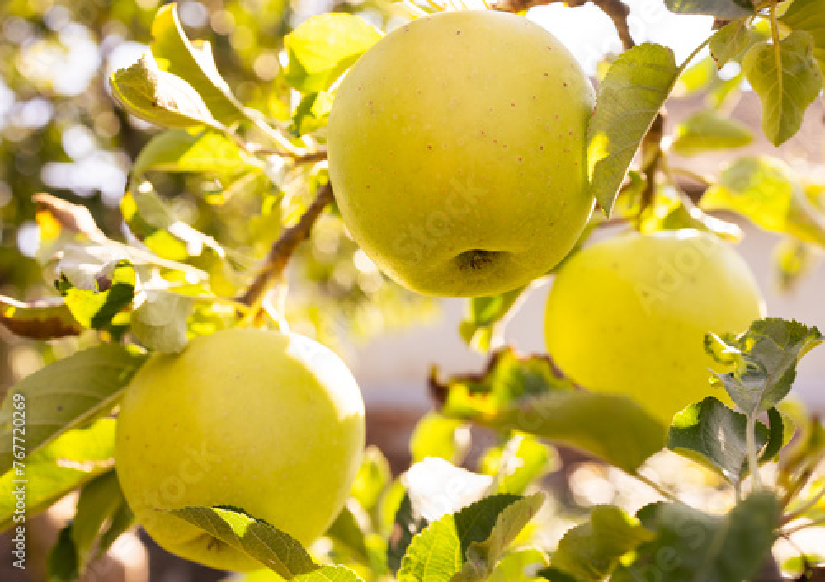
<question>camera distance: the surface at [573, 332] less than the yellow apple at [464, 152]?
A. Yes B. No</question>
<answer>B.</answer>
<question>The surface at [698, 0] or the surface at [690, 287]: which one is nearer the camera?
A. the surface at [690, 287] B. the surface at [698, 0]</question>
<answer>B.</answer>
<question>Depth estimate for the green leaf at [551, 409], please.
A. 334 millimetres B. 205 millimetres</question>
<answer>A.</answer>
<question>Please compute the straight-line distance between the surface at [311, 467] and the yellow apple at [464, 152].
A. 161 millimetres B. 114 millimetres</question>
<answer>B.</answer>
